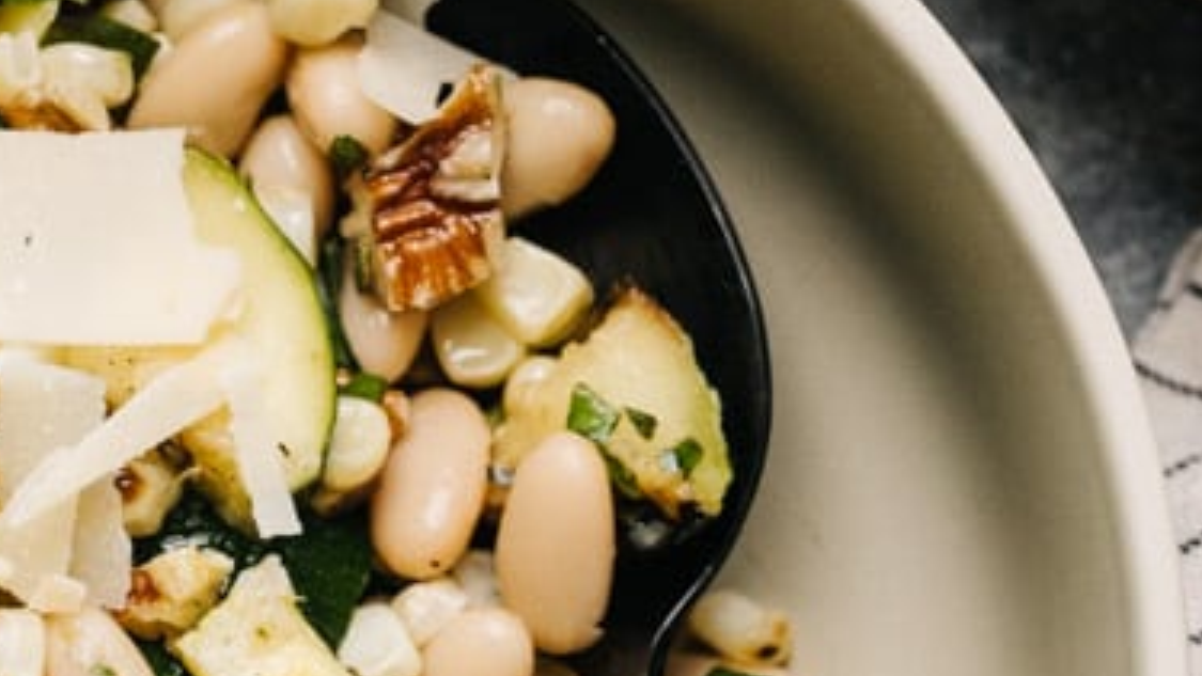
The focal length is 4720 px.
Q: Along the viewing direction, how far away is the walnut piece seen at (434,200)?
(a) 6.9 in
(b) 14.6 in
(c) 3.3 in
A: b
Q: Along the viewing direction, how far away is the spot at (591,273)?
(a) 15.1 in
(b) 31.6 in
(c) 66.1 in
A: a
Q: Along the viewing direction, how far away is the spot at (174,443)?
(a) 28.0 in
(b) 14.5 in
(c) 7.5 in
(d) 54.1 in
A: b
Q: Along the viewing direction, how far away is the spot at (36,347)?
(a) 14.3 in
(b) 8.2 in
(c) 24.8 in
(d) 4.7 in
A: a
